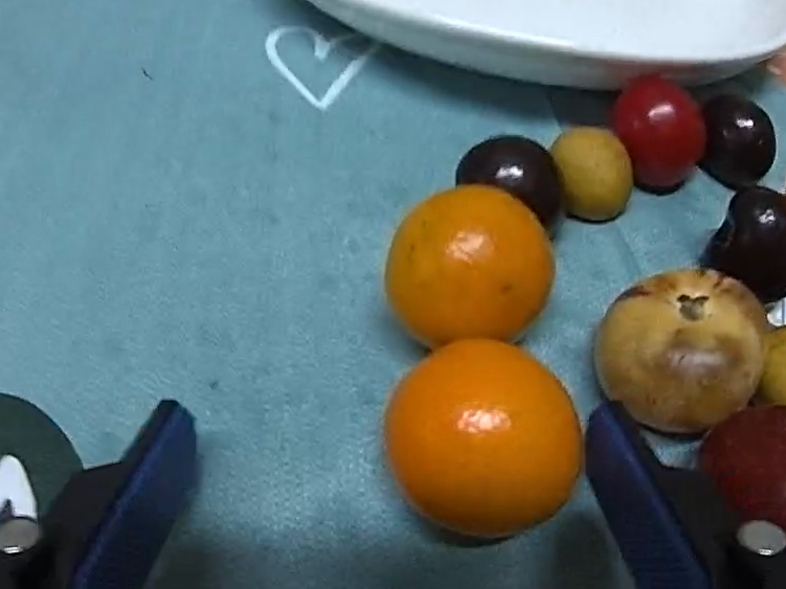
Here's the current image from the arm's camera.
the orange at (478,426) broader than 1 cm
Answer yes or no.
Yes.
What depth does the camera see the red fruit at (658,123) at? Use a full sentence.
The red fruit at (658,123) appears at a camera distance of 17.8 cm.
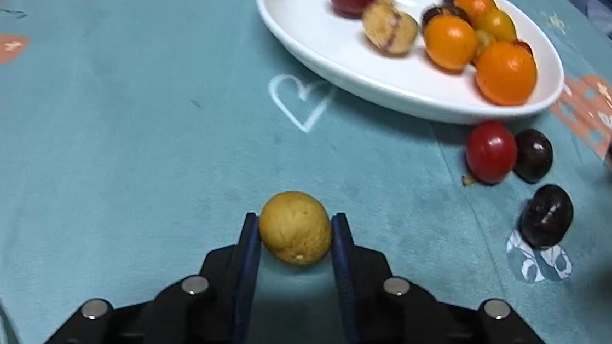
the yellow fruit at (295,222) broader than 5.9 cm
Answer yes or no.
No.
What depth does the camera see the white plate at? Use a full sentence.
The white plate appears at a camera distance of 23.8 cm.
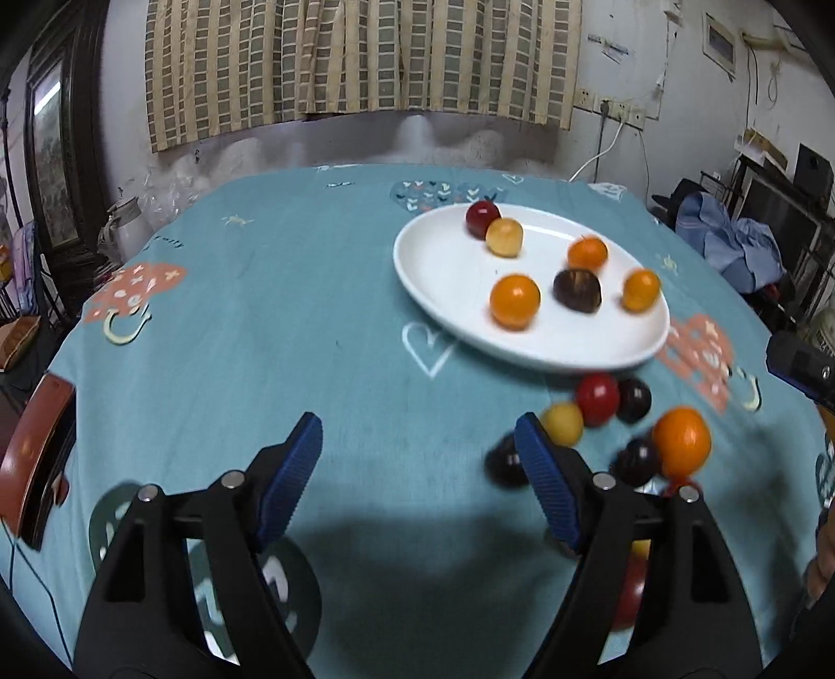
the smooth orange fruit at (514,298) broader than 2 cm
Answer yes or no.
Yes.
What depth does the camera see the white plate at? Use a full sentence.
The white plate appears at a camera distance of 28.8 cm.
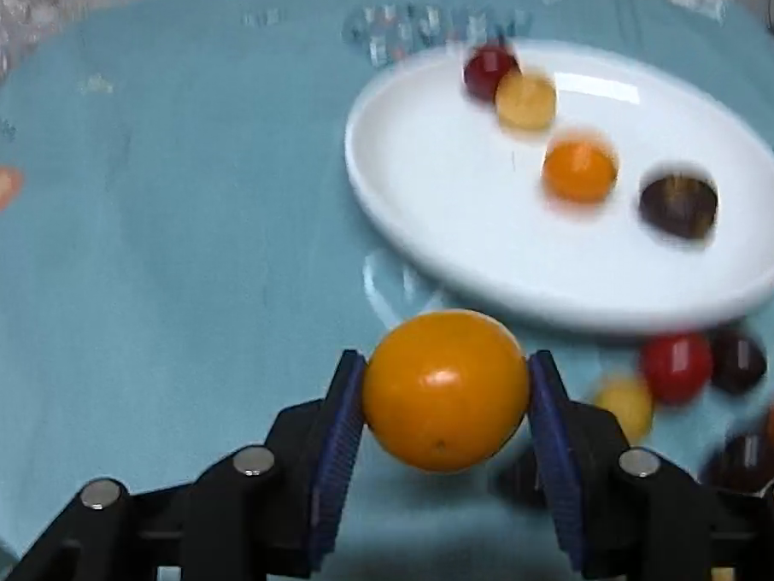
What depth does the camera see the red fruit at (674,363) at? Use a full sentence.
The red fruit at (674,363) appears at a camera distance of 18.1 cm.
